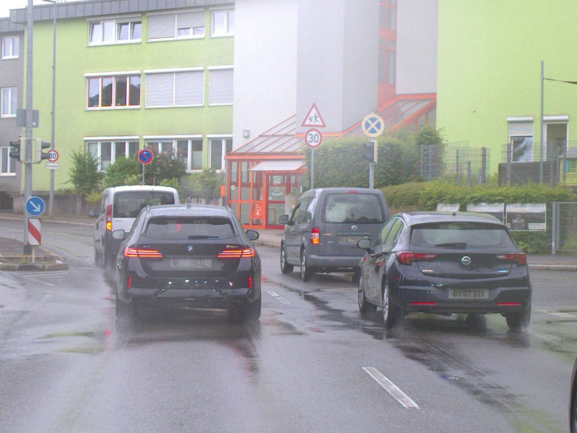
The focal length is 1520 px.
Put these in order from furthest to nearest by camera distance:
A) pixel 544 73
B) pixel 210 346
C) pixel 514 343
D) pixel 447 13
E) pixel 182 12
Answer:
pixel 182 12 > pixel 447 13 > pixel 544 73 > pixel 514 343 > pixel 210 346

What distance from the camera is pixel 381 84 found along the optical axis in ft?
200

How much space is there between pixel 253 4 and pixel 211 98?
6.48 m

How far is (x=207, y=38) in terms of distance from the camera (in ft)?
239

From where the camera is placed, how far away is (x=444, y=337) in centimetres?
1780

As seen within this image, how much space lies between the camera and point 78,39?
77868 millimetres

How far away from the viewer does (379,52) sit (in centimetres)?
6066

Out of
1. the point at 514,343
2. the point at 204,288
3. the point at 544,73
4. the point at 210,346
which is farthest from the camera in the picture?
the point at 544,73

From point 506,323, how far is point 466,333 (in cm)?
48

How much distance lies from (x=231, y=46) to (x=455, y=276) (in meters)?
55.0

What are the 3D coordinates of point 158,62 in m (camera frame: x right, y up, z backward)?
(-6.41, 7.56, -74.65)

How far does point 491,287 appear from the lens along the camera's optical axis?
17.7 meters

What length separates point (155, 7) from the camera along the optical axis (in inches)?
2914

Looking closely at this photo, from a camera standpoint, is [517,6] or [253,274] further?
[517,6]

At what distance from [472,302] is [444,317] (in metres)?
0.50

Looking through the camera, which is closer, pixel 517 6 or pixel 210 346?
pixel 210 346

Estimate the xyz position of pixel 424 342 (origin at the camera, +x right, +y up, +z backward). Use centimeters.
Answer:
(158, -145, -1771)

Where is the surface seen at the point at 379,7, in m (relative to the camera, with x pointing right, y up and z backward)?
(3.62, 8.27, -60.64)

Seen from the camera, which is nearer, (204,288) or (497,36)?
(204,288)

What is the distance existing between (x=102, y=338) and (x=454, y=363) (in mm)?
4288

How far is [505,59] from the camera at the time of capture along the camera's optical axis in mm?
57351

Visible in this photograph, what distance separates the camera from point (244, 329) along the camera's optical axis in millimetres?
18726

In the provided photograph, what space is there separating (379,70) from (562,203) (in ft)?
77.9
